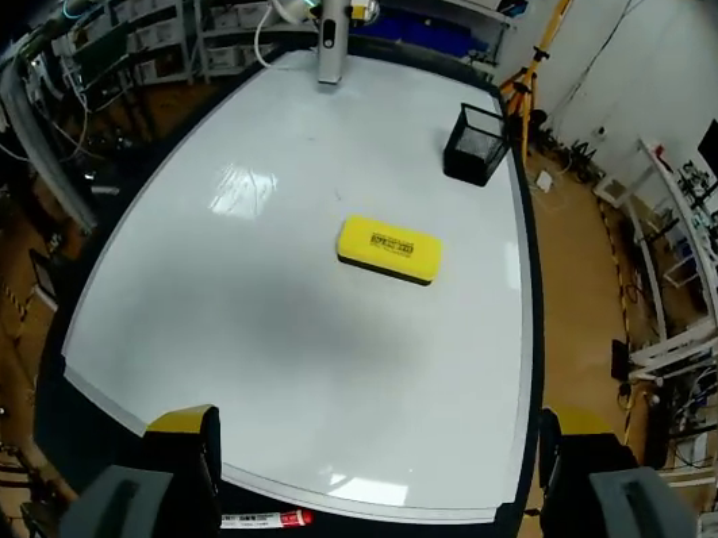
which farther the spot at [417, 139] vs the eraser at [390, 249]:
the spot at [417, 139]
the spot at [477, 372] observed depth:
0.267 m
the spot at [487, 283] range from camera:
0.320 m
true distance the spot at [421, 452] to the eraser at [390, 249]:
0.207 m
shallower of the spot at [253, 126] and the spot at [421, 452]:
the spot at [421, 452]
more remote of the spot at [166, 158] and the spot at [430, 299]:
the spot at [166, 158]
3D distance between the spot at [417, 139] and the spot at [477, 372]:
0.371 m
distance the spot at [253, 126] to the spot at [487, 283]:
0.440 m
